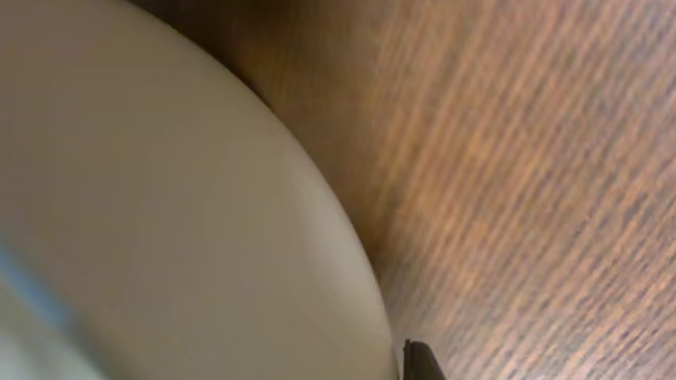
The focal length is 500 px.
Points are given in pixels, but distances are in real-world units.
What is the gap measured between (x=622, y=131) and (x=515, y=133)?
1.8cm

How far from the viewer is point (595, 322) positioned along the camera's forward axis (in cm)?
10.1

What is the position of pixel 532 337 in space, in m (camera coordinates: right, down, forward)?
(0.043, 0.033, 0.108)

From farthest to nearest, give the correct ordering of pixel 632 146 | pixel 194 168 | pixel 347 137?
pixel 347 137 > pixel 632 146 > pixel 194 168

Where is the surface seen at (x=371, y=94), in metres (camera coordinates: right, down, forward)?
(0.007, -0.019, 0.099)

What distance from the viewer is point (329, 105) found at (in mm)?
103

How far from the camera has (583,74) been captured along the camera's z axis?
8.2 cm

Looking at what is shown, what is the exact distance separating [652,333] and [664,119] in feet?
0.150

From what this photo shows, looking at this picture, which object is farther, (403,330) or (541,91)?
(403,330)

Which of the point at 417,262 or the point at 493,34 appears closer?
the point at 493,34

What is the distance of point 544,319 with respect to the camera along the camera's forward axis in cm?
10.5

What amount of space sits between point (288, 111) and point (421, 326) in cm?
5.9

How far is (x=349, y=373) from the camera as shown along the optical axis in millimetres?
66

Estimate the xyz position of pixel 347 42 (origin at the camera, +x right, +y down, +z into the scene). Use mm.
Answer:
(2, -28, 96)

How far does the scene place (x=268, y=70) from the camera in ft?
0.345

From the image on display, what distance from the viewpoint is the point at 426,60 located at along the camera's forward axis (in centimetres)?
9.2

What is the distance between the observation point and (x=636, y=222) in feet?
0.293

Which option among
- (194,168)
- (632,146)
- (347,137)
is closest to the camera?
(194,168)

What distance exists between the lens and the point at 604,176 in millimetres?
88

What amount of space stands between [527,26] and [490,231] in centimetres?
4.1

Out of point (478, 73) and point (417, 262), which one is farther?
point (417, 262)

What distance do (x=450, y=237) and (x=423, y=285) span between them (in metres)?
0.014
